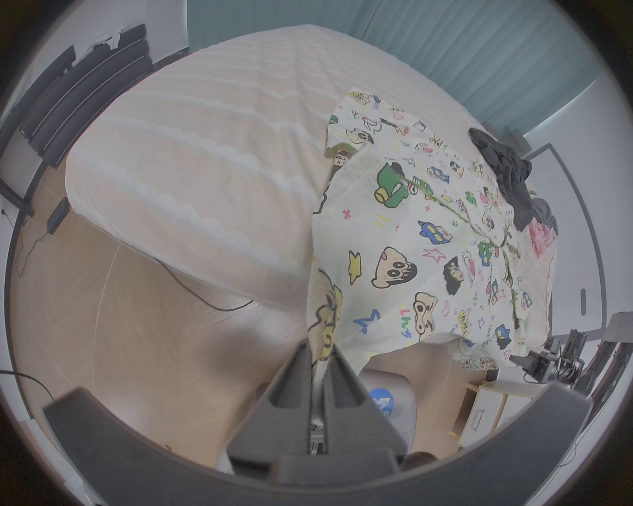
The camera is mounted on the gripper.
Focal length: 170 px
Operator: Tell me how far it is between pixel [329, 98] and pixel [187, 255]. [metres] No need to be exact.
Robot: About 0.32 m
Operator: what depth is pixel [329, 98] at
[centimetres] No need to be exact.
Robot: About 23 cm
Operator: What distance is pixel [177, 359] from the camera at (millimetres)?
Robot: About 397 mm
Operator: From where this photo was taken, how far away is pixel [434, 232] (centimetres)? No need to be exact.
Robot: About 18 cm
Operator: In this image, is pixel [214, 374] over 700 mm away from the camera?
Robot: No
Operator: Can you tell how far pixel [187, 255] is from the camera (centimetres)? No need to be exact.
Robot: About 16 cm
